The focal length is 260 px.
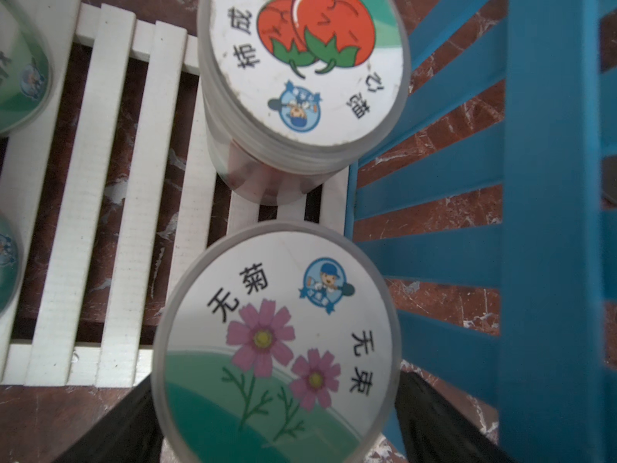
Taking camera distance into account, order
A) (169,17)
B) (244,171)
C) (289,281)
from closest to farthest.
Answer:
(289,281)
(244,171)
(169,17)

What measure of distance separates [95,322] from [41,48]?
5.76 inches

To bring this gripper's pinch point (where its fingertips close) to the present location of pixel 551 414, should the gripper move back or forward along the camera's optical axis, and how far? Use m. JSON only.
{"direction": "back", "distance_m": 0.021}

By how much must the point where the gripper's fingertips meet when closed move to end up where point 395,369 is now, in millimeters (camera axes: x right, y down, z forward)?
(40, -5, 2)

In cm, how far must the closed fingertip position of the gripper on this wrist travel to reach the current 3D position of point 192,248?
9.7

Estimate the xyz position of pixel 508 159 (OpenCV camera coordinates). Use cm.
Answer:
(6.5, -2.2, 9.3)

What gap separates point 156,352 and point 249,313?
29mm

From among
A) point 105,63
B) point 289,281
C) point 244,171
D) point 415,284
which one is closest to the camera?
point 289,281

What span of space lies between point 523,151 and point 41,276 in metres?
0.235

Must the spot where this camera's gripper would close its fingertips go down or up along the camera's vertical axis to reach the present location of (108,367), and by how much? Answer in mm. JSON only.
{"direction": "down", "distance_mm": 20}

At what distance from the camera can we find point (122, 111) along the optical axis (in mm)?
161

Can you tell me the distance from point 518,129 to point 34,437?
0.270 meters

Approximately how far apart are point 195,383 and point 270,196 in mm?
97

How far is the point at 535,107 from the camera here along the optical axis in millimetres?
88

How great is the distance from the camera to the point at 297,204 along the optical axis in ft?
0.594

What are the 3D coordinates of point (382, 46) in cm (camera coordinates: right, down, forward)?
(2.9, -6.8, 10.7)

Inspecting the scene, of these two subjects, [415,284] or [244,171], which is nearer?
[244,171]

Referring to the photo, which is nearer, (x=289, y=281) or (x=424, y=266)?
(x=289, y=281)

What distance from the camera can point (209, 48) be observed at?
0.085m

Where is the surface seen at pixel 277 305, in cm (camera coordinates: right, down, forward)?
(-1.1, 2.2, 8.3)

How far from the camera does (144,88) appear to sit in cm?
16.6

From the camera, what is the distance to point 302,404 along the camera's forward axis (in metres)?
0.082

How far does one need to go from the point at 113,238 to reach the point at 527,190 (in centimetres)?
20.1

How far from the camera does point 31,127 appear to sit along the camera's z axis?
13.0 centimetres

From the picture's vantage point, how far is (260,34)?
9.0 cm

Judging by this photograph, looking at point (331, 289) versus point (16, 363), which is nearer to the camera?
point (331, 289)

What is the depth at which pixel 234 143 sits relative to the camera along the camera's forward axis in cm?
10.4
